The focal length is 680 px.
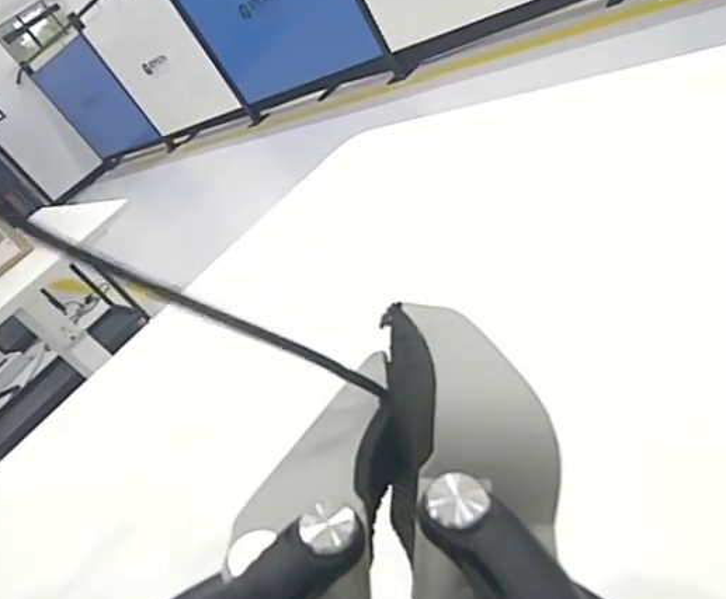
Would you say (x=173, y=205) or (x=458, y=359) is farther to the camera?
(x=173, y=205)

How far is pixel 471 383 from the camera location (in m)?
0.101

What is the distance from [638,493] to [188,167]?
13.424ft

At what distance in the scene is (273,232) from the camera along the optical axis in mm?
583

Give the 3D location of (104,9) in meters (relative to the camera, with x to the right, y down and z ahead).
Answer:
(-1.481, -1.698, 4.031)

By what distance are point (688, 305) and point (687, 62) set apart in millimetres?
232

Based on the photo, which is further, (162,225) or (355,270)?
(162,225)

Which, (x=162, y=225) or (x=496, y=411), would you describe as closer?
(x=496, y=411)

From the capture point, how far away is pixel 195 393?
419 mm

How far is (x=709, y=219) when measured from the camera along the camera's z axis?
10.94 inches

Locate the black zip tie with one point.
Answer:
(167, 293)

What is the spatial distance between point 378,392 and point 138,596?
240 millimetres

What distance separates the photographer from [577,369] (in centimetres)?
25.2

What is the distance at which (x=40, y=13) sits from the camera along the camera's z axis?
5308 millimetres

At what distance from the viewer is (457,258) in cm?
36.9

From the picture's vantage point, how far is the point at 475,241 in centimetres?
37.5

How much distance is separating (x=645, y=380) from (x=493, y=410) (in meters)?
0.157

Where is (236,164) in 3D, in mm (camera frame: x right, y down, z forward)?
(-627, -706, 3531)
